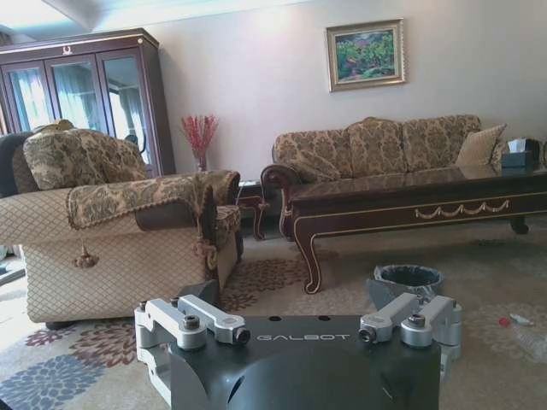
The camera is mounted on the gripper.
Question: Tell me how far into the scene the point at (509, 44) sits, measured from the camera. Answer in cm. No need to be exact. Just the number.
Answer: 338

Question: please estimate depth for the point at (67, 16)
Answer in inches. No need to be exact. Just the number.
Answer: 125

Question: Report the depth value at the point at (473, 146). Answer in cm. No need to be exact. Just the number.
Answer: 297

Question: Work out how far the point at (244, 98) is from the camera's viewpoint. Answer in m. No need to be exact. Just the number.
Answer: 3.58

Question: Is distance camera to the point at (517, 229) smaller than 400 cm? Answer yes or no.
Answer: Yes.

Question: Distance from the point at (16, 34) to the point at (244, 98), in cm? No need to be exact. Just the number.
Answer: 245

